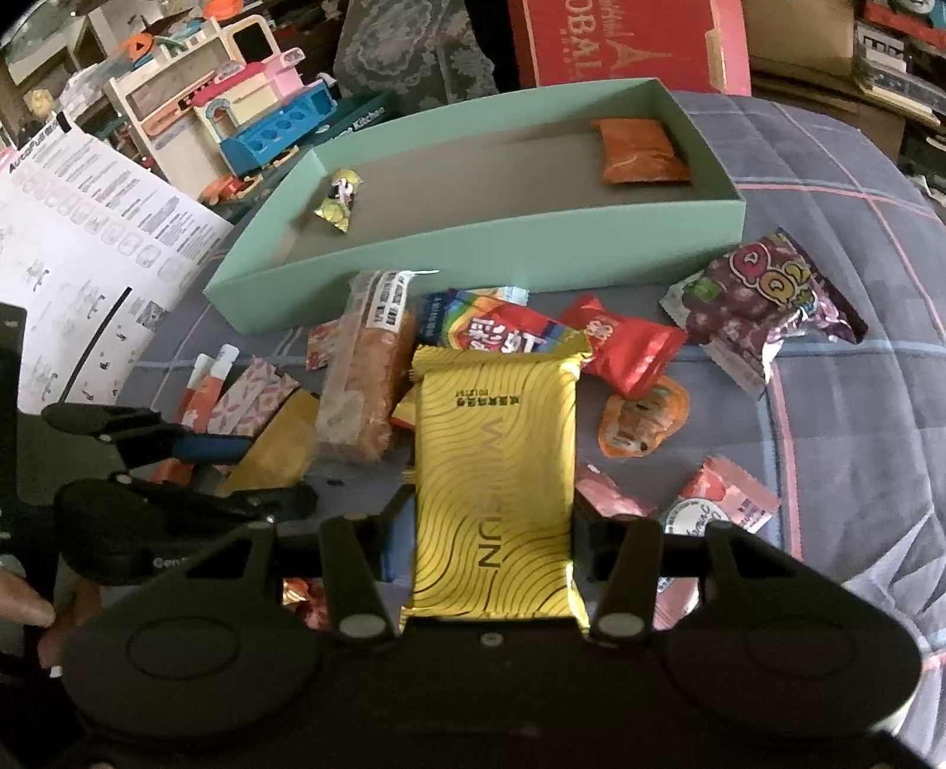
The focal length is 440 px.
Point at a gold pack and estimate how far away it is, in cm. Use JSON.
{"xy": [496, 473], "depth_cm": 13.1}
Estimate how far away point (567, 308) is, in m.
0.253
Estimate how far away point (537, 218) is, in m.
0.221
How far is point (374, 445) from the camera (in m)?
0.212
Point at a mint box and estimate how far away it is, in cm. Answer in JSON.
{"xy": [532, 242], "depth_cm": 23.6}
